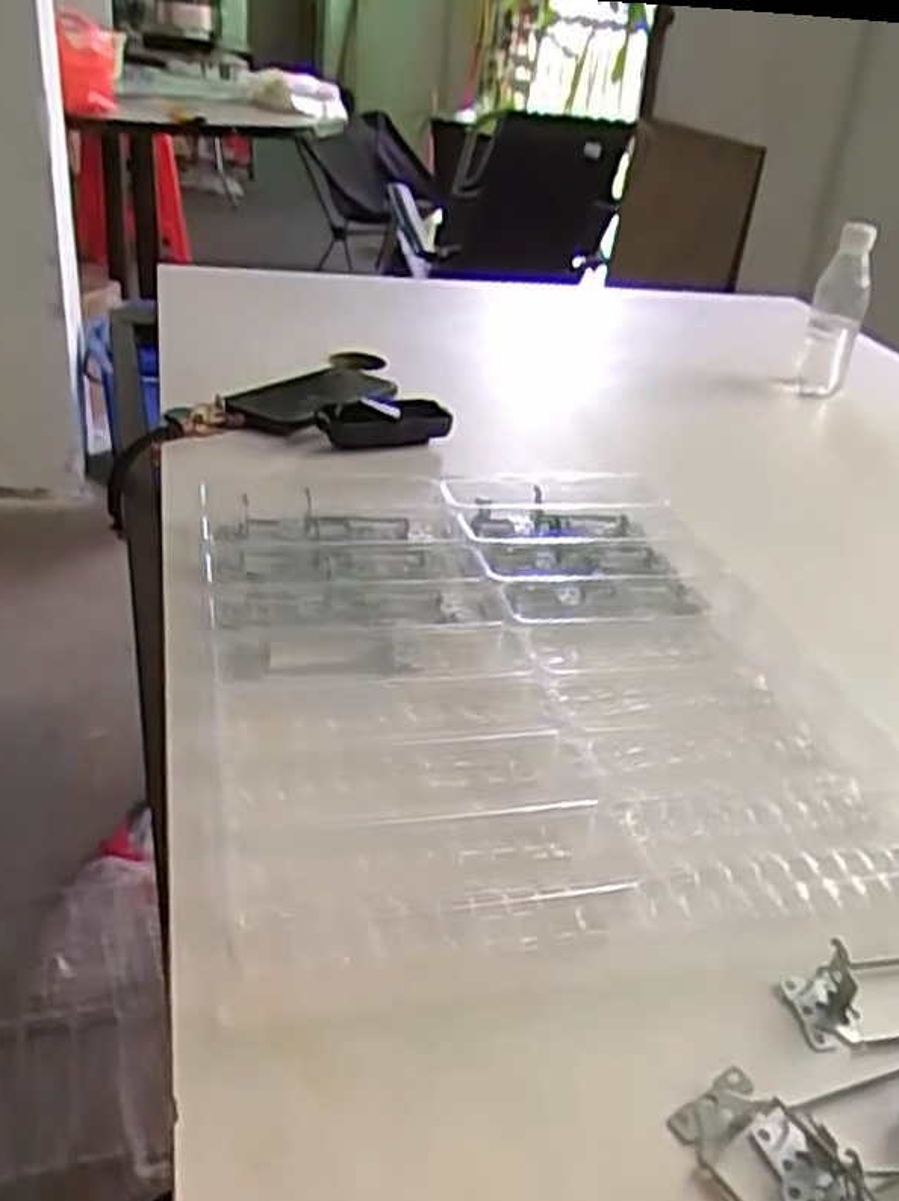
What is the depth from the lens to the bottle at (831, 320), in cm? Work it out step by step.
Opposite edges: (861, 222), (814, 398)
Actual size across the line of sight: about 19.1 cm
Apparent size = sqrt((861 - 814)^2 + (398 - 222)^2) = 182 px
Focal length: about 1050 px
Distance from the camera = focal length * actual size / apparent size = 1050 * 19.1 / 182 = 110.2 cm
